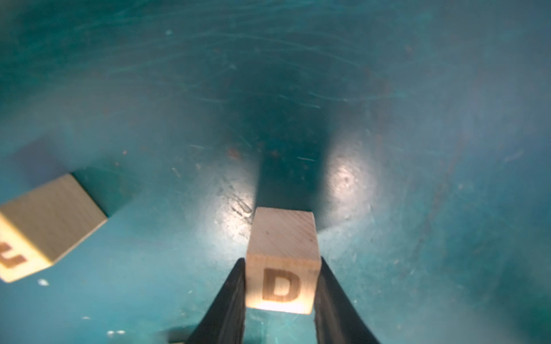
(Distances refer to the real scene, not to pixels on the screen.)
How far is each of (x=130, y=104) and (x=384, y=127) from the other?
11.5 centimetres

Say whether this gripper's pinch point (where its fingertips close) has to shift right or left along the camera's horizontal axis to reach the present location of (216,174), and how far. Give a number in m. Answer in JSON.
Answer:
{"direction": "left", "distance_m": 0.034}

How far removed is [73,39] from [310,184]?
0.386 feet

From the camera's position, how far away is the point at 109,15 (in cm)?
7.6

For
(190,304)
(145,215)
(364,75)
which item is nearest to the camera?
(364,75)

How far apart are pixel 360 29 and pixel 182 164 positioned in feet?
0.311

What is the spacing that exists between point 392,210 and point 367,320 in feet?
0.272

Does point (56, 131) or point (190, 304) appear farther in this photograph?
point (190, 304)

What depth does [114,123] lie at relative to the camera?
0.298 ft

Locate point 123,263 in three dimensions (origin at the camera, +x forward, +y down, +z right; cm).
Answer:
(12.3, 5.7, -9.5)

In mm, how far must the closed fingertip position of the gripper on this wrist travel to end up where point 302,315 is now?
62

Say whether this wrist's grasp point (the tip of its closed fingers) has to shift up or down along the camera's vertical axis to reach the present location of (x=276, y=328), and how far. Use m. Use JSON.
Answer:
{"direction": "down", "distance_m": 0.057}

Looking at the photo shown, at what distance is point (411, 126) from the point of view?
3.36 inches

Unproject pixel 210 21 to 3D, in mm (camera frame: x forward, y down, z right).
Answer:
(75, -53, -25)

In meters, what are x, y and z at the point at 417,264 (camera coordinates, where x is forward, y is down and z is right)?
(0.112, 0.053, 0.084)

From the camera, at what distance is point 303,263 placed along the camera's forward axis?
7.7 centimetres

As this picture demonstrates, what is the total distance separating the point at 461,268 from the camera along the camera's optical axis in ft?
0.367

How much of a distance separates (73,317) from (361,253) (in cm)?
21.1

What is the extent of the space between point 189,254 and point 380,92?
13.0 cm

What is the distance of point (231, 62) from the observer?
80mm

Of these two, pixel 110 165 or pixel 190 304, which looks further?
pixel 190 304

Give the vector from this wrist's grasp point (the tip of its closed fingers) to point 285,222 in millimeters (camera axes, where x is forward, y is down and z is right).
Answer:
(0, -26, 1)

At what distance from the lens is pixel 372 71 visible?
0.079 metres

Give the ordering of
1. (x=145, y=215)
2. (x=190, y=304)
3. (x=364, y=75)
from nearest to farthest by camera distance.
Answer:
(x=364, y=75), (x=145, y=215), (x=190, y=304)

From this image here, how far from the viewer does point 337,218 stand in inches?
4.09

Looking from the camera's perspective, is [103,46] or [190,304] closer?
[103,46]

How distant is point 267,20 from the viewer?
7.4cm
